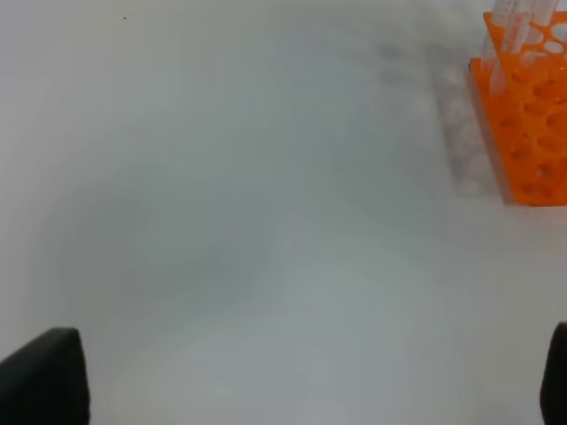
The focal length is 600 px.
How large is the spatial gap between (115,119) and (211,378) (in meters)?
0.222

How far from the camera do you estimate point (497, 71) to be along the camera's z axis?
0.441 meters

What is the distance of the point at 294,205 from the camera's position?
1.311ft

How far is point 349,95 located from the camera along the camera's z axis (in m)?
0.472

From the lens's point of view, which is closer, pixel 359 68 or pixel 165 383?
pixel 165 383

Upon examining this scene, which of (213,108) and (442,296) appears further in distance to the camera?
(213,108)

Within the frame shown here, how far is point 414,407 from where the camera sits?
31.1 centimetres

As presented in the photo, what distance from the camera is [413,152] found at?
1.415 feet

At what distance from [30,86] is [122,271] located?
198mm

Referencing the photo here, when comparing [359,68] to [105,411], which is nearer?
[105,411]

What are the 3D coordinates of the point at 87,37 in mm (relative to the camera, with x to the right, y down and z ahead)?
(-164, -148, 517)

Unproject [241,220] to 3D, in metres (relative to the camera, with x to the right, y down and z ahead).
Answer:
(-0.027, 0.005, 0.391)

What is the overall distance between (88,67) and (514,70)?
12.80 inches

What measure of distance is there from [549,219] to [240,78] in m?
0.254

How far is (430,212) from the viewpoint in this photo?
15.59 inches

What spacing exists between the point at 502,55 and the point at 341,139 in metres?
0.128

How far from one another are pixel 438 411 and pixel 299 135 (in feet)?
0.718

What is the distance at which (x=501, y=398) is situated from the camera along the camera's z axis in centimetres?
31.4

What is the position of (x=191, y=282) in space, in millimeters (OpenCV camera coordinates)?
(-55, 42, 361)

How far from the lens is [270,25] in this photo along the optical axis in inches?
20.90

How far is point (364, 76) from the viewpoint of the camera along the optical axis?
0.486 m
